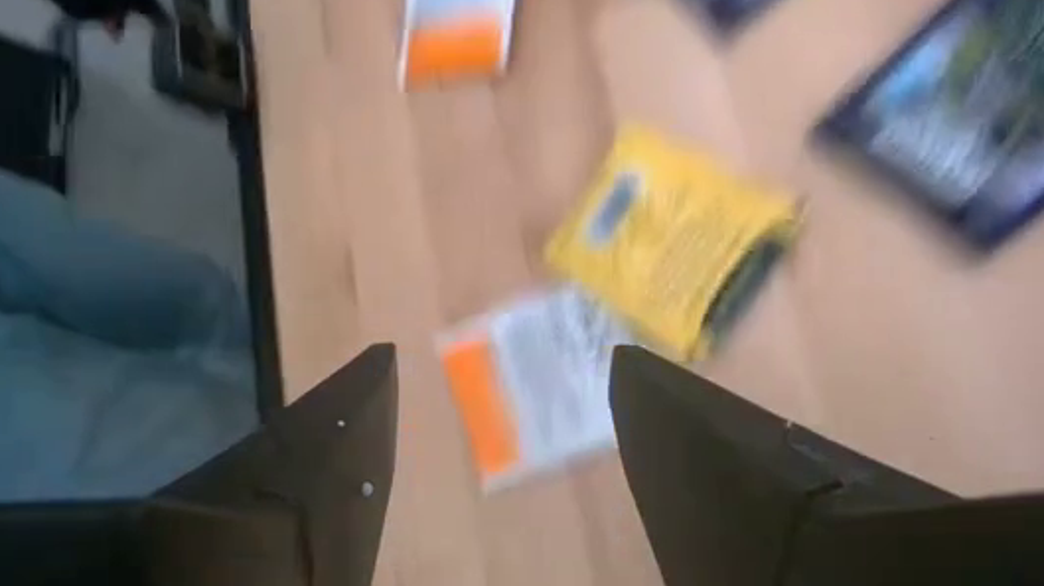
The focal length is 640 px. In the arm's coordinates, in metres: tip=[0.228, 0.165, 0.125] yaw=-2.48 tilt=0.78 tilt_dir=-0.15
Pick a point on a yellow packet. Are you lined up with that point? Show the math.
Yellow packet: pixel (677, 235)
Spot straight below the gripper: (705, 375)
Error right in the picture ≈ -0.005 m
Error up in the picture ≈ 0.050 m
Picture right, in the arm's axes = (cos(yaw), sin(yaw)) = (cos(-2.48), sin(-2.48)) = (-0.789, -0.614)
Picture up, in the arm's axes = (-sin(yaw), cos(yaw)) = (0.614, -0.789)
Move = error right × picture right + error up × picture up = -0.005 × (-0.789, -0.614) + 0.050 × (0.614, -0.789) = (0.035, -0.036) m
Target = tip + move = (0.228, 0.165) + (0.035, -0.036) = (0.263, 0.129) m
Distance to move = √(0.035² + (-0.036)²) = 0.050 m
Lined up (within 0.02 m)? 0.050 ≥ 0.02, so no
